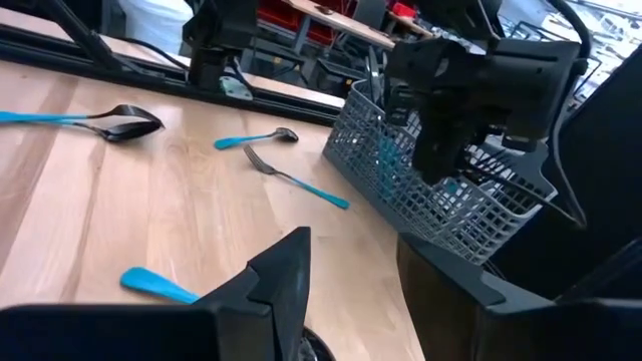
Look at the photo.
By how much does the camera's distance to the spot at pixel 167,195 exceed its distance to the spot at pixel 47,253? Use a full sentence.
How much farther the spot at pixel 167,195 is than the spot at pixel 47,253 from the camera: 10.1 centimeters.

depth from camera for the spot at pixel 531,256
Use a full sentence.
The estimated depth of the spot at pixel 531,256 from the camera is 132.5 centimeters.

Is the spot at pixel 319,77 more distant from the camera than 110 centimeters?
Yep.

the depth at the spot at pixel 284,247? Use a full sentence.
The distance from the camera to the spot at pixel 284,247 is 8.8 centimeters.

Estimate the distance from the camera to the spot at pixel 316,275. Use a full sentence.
From the viewpoint of this photo, the spot at pixel 316,275 is 35.6 centimeters away.

